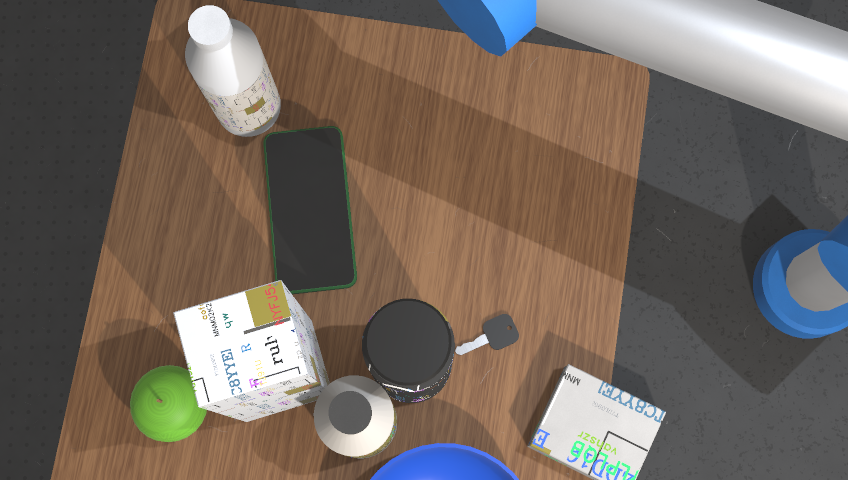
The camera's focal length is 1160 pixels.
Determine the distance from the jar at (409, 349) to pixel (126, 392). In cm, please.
around 28.2 cm
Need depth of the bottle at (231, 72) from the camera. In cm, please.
around 86.1 cm
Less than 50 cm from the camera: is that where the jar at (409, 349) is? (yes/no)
no
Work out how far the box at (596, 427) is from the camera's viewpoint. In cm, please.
around 91.3 cm
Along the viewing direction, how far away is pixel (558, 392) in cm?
around 91.8 cm
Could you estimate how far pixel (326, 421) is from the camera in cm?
around 83.5 cm
